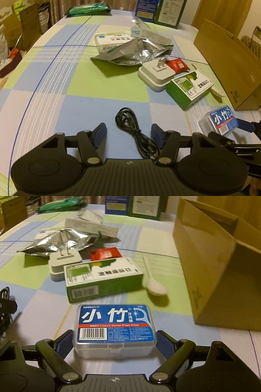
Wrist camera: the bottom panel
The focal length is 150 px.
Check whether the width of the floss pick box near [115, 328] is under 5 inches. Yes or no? Yes
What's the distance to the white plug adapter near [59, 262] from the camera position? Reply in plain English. 9.5 inches, roughly.
